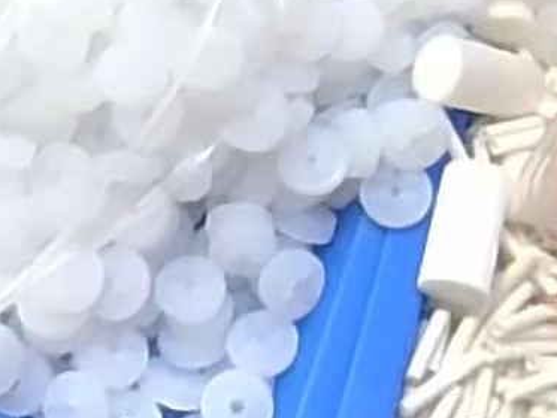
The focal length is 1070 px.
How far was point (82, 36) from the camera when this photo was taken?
0.307m

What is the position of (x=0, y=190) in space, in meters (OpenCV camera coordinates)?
(-0.082, -0.005, 0.310)

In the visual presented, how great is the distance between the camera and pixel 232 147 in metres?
0.317

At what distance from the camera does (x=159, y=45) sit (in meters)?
0.305

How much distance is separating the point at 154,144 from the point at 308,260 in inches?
2.31

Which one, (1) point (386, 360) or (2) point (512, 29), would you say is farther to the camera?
(2) point (512, 29)

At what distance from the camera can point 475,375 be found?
0.329 meters

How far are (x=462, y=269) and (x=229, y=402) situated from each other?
7.8 cm

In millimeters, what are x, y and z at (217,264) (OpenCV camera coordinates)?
(-19, 17, 326)

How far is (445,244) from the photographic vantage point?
325 mm

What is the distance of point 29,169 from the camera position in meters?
0.311

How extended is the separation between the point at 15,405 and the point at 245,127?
10.5 centimetres

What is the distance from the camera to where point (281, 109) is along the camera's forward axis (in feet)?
1.032

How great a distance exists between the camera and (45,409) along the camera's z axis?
0.310 metres

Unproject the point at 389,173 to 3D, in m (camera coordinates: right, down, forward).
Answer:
(0.033, -0.011, 0.334)

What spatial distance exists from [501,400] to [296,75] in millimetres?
112

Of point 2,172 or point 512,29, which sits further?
point 512,29

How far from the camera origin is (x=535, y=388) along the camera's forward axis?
32.9 centimetres

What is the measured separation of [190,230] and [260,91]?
0.178ft

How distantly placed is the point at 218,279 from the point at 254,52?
0.229 feet
